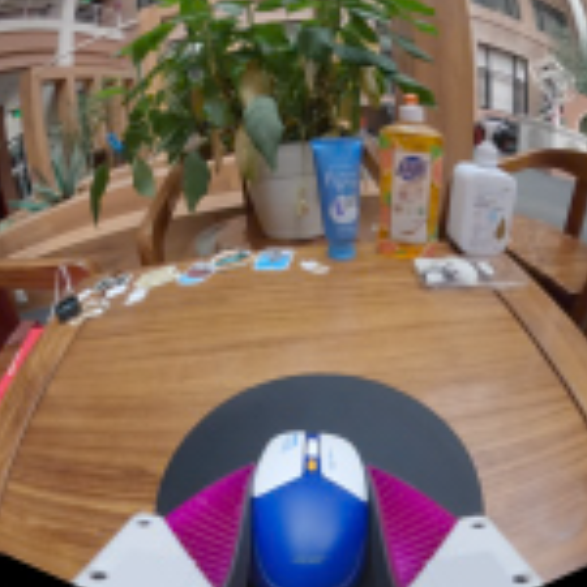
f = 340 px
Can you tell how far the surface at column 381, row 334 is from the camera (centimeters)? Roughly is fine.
32 centimeters
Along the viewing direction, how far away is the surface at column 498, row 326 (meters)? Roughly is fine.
0.31 meters
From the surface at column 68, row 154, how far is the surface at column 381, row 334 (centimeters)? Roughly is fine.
612 centimeters
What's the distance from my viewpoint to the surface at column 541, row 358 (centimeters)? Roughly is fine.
26 centimeters
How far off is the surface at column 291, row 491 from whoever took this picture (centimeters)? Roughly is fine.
12 centimeters
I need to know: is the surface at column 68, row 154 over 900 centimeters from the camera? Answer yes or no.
no
